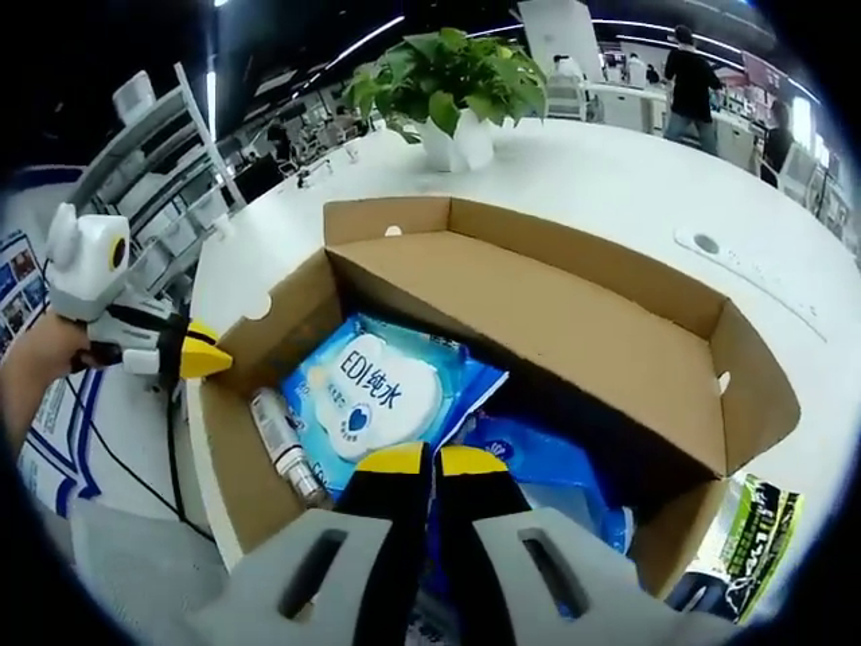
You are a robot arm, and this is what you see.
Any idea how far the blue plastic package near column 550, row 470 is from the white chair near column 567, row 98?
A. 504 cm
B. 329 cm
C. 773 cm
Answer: B.
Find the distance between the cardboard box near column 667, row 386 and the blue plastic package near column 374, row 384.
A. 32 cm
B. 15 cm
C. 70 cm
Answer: B.
